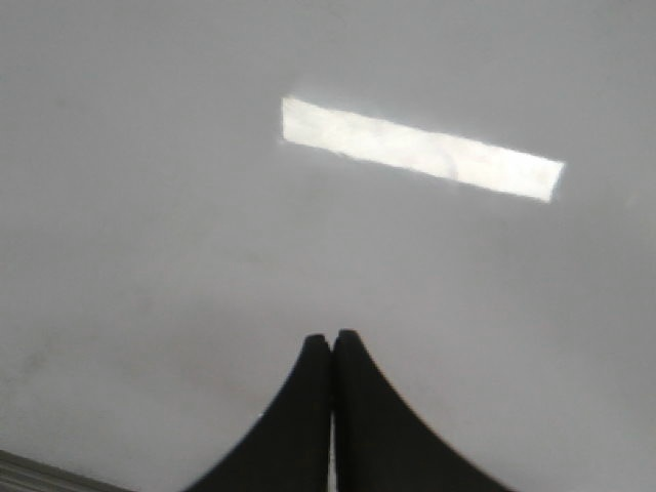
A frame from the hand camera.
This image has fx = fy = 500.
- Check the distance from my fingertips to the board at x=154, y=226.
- 122 mm
